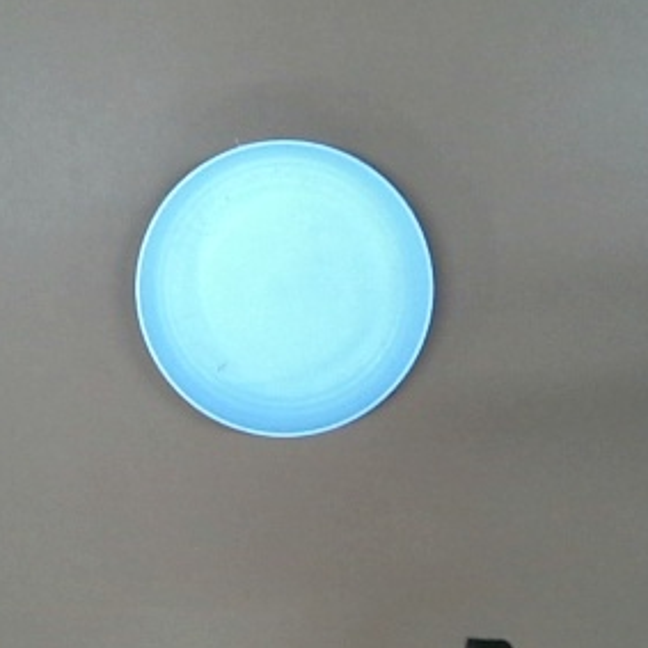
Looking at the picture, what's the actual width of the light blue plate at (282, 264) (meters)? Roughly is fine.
0.20 m.
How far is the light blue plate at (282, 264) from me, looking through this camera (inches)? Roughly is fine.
24 in.
